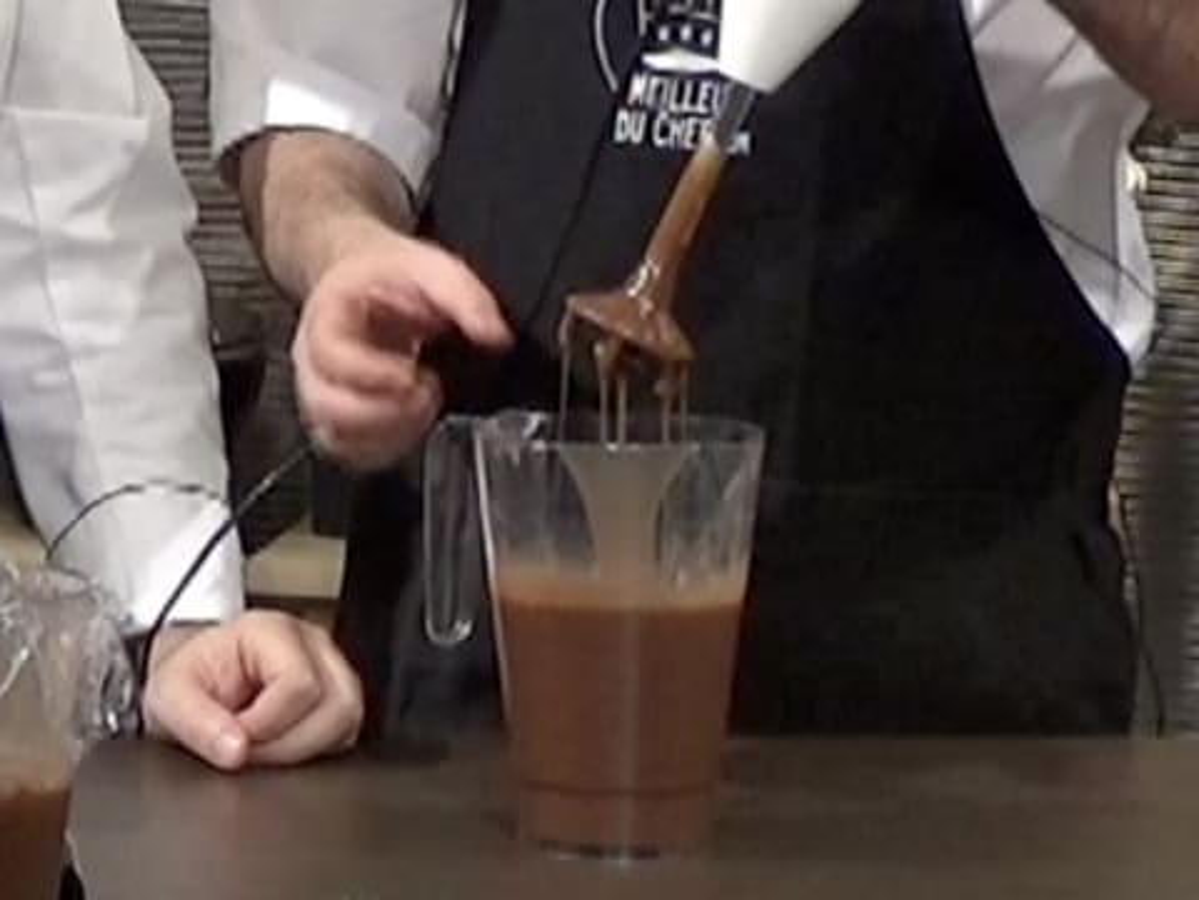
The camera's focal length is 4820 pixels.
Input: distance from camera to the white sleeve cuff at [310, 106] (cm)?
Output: about 241.2 cm
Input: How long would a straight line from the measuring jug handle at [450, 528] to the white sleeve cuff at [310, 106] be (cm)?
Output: about 41.1 cm
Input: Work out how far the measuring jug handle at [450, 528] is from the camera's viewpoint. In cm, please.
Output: about 206.5 cm
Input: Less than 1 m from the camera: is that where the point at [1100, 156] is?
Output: no
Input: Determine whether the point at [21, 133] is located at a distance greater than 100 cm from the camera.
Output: yes
